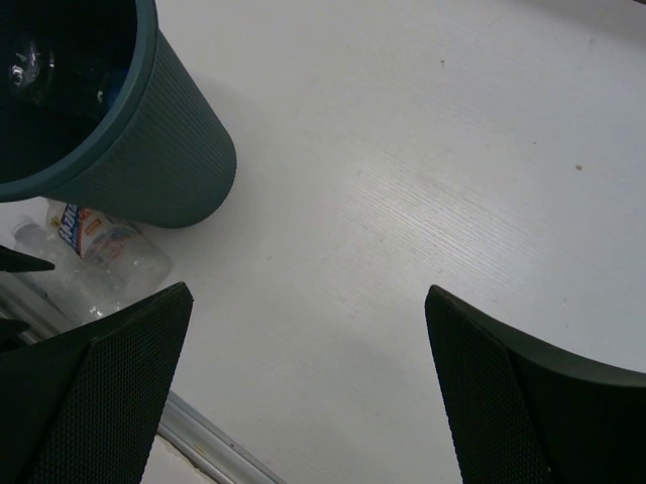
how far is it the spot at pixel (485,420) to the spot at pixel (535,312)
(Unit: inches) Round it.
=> 15 inches
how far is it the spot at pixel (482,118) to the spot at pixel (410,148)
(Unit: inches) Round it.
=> 4 inches
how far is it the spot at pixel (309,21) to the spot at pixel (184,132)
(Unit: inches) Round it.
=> 11 inches
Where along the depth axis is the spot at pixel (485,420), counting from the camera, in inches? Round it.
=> 4 inches
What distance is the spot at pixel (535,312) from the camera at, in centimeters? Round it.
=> 42 centimeters
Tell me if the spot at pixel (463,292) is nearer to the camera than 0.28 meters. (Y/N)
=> N
